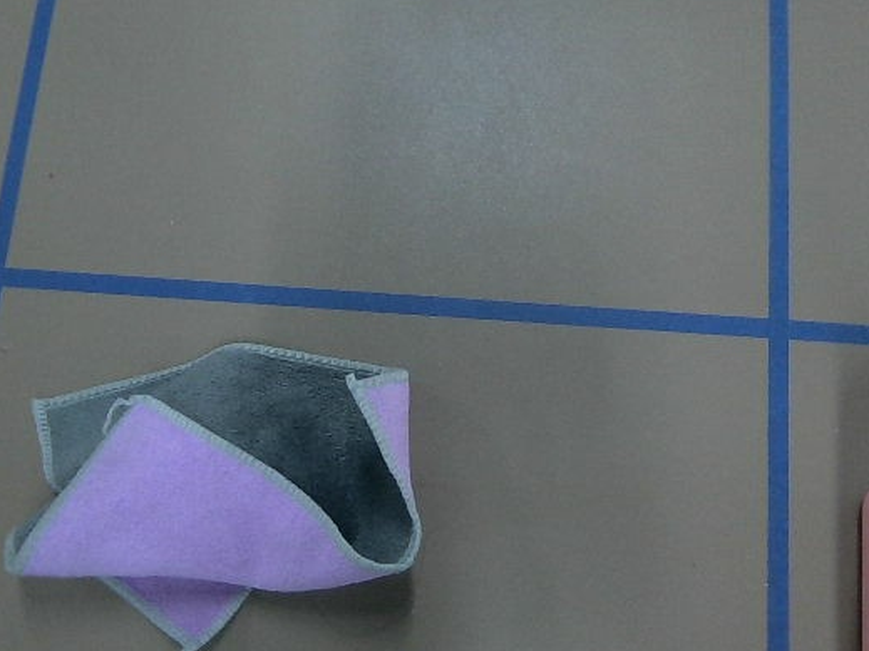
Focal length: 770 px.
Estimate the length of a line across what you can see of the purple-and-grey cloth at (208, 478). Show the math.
Physical size ~ 11.7 cm
Endpoints: (176, 367), (244, 600)
Size in pixels = sqrt((244 - 176)**2 + (600 - 367)**2) = 243 px
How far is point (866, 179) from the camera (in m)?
0.400
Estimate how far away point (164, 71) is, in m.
0.420
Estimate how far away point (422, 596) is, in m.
0.370
